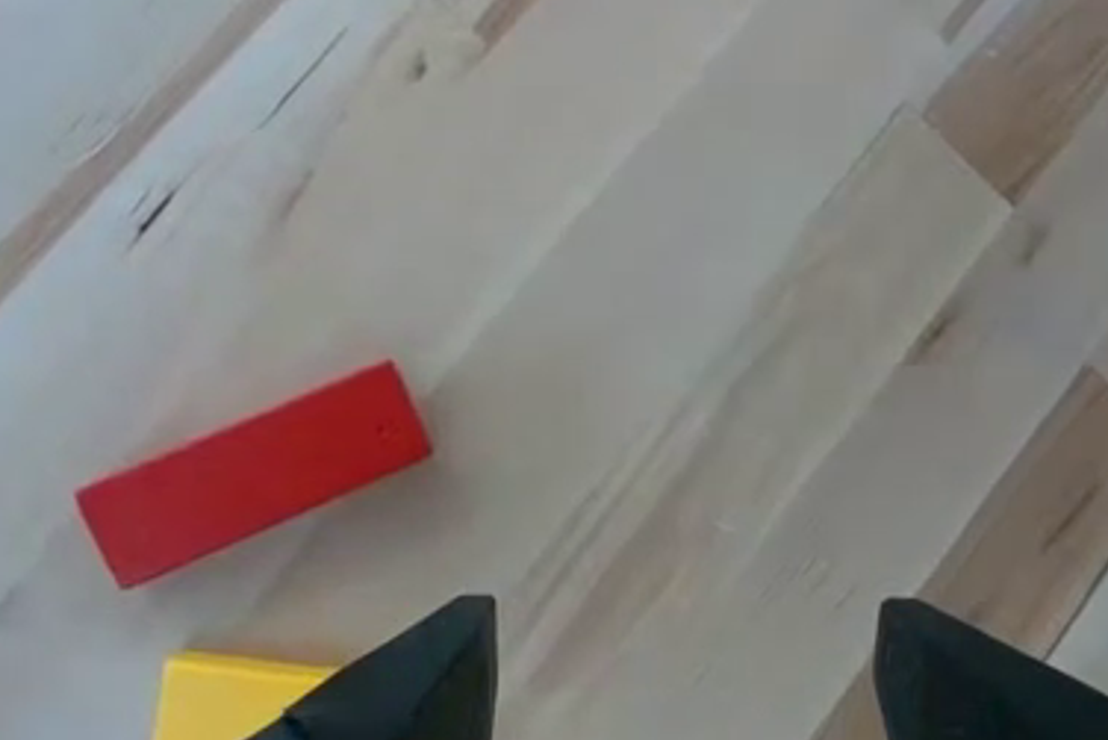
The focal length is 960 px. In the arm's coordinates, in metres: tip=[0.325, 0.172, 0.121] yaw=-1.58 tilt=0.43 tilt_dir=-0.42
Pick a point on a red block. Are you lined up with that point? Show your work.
Red block: at (187, 502)
Spot straight below the gripper: (561, 580)
Offset right in the picture ≈ -0.087 m
Offset up in the picture ≈ 0.019 m
Picture right, in the arm's axes = (cos(yaw), sin(yaw)) = (cos(-1.58), sin(-1.58)) = (-0.009, -1.000)
Picture up, in the arm's axes = (-sin(yaw), cos(yaw)) = (1.000, -0.009)
Move = offset right × picture right + offset up × picture up = -0.087 × (-0.009, -1.000) + 0.019 × (1.000, -0.009) = (0.020, 0.087) m
New position = tip + move = (0.325, 0.172) + (0.020, 0.087) = (0.345, 0.259) m
Length of the move = √(0.020² + 0.087²) = 0.089 m
Lined up (within 0.02 m)? 0.089 ≥ 0.02, so no
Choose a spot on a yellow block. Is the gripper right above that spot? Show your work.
Yellow block: at (228, 694)
Spot straight below the gripper: (561, 580)
Offset right in the picture ≈ -0.078 m
Offset up in the picture ≈ -0.024 m
Picture right, in the arm's axes = (cos(yaw), sin(yaw)) = (cos(-1.58), sin(-1.58)) = (-0.009, -1.000)
Picture up, in the arm's axes = (-sin(yaw), cos(yaw)) = (1.000, -0.009)
Move = offset right × picture right + offset up × picture up = -0.078 × (-0.009, -1.000) + (-0.024) × (1.000, -0.009) = (-0.023, 0.078) m
New position = tip + move = (0.325, 0.172) + (-0.023, 0.078) = (0.302, 0.250) m
Length of the move = √((-0.023)² + 0.078²) = 0.081 m
Lined up (within 0.02 m)? 0.081 ≥ 0.02, so no
